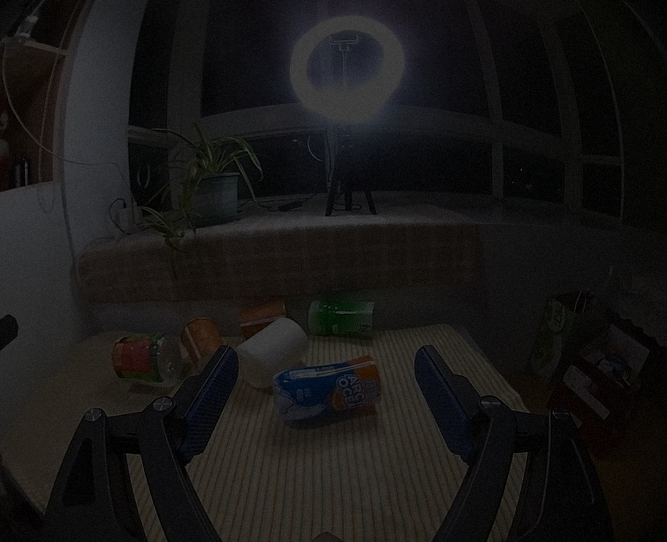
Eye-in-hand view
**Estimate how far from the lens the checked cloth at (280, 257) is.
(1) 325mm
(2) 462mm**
2

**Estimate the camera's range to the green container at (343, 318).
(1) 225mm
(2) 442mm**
2

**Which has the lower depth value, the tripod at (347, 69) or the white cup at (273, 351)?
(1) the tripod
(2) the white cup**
2

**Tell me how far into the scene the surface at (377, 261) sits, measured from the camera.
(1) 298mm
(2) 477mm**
2

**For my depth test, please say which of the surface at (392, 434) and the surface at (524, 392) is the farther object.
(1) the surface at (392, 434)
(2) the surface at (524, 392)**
2

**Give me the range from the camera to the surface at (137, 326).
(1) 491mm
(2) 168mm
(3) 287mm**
1

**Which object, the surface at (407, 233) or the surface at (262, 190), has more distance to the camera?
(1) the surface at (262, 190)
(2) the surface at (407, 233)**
1

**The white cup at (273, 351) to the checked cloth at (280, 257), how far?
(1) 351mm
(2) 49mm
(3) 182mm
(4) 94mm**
3

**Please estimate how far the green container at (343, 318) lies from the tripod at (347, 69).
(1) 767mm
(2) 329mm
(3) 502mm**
3

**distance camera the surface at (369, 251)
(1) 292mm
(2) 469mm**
2

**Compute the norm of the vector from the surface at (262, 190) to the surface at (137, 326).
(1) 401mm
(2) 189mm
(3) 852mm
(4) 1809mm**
3

